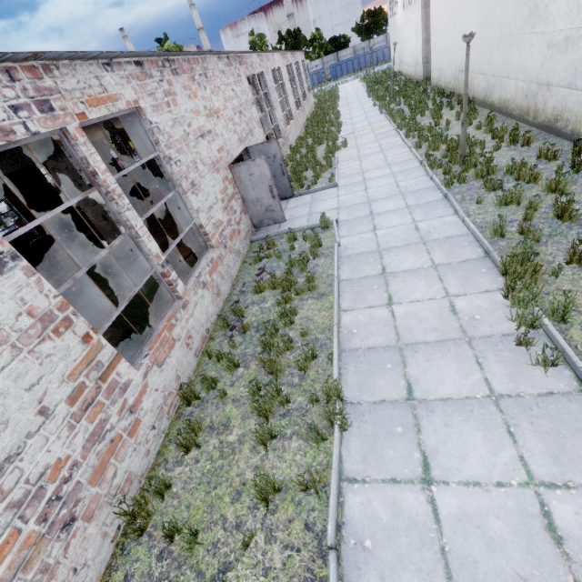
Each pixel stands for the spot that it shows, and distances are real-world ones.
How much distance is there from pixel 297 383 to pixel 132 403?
2.51m

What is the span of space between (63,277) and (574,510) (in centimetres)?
1558

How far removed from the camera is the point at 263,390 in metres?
4.91

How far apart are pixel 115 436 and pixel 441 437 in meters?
4.26

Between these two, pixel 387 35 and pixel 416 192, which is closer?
pixel 416 192

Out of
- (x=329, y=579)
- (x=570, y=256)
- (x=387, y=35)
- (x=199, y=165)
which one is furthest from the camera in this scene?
(x=387, y=35)

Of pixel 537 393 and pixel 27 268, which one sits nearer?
pixel 27 268

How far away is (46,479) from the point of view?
3125 mm

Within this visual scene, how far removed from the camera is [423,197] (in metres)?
8.48

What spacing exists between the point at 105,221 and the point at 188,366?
17.2ft

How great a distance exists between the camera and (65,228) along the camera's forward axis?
16109mm

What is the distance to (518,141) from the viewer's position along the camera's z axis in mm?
9359

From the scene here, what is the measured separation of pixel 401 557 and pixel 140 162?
270 inches

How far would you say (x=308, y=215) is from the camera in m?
9.88

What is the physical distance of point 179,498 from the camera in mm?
3945

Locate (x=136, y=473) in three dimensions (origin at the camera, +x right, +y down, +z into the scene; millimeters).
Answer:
(-2218, 2624, 4188)

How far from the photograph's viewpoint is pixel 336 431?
3.88 m

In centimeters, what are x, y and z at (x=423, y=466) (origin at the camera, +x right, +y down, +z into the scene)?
(155, 205, 342)

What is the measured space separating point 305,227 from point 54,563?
8266 millimetres

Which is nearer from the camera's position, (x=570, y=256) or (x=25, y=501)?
(x=25, y=501)

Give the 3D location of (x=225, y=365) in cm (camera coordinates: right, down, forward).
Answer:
(-119, 134, 525)

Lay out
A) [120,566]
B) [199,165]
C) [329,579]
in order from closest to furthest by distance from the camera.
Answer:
[329,579] < [120,566] < [199,165]

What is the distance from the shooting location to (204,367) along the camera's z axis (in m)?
5.74
